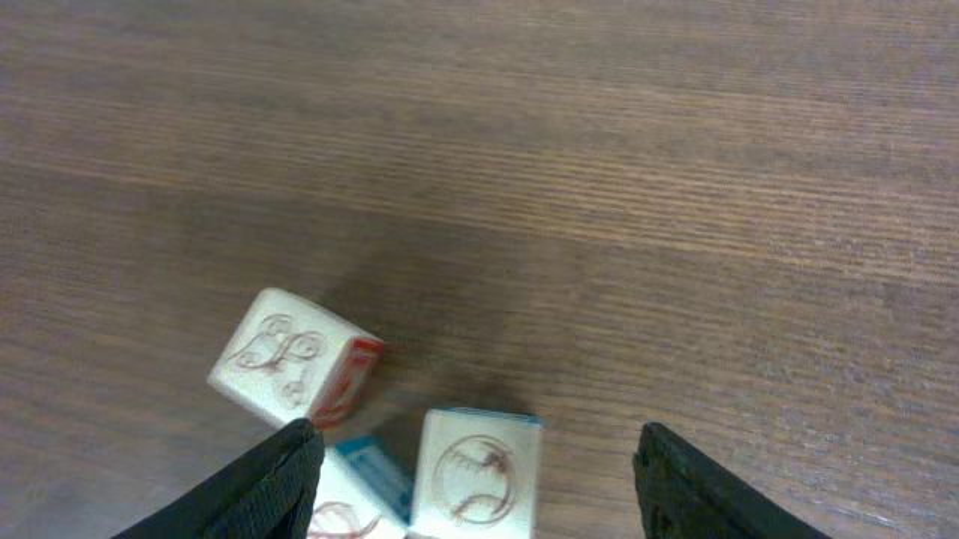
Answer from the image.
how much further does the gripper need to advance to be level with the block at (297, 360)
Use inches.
Around 1.5 in
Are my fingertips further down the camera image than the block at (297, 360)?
Yes
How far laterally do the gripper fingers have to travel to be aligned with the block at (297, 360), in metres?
Left: 0.049 m
